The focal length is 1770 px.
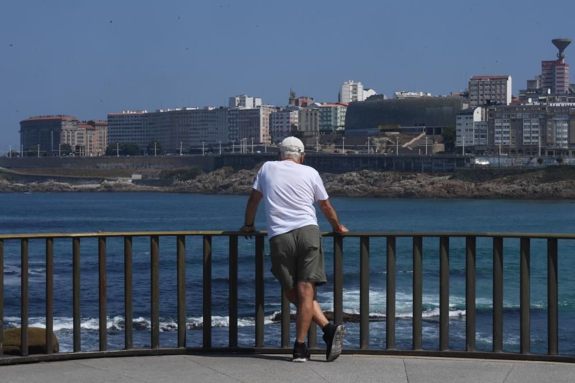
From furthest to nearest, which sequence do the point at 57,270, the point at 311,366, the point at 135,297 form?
the point at 57,270 > the point at 135,297 > the point at 311,366

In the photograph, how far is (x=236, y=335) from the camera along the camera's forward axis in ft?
42.5

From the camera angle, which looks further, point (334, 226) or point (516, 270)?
point (516, 270)

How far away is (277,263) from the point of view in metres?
12.0

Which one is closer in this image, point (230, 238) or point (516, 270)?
point (230, 238)

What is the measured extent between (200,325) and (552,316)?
22.7 meters

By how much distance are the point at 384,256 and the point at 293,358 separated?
62.8m

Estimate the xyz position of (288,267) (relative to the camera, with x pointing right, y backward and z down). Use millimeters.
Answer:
(6, -12008, 515)

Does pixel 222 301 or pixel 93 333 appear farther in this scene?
pixel 222 301

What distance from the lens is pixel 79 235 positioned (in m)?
12.6

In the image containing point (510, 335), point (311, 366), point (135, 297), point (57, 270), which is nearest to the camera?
point (311, 366)

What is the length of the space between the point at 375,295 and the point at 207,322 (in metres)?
31.7

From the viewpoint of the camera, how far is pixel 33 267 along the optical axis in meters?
60.4

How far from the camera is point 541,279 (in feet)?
187

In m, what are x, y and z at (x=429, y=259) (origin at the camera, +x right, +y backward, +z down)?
(6.30, -78.37, 3.03)

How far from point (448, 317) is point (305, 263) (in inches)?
48.4

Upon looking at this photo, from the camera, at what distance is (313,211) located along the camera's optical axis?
1210 cm

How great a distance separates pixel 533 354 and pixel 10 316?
26663mm

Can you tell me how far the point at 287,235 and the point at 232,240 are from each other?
42.3 inches

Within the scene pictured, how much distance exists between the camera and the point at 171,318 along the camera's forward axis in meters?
37.3

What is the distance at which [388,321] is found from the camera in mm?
12578

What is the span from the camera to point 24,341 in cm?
1234

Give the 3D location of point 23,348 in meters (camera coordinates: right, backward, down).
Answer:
(-1.83, -12.27, 1.09)
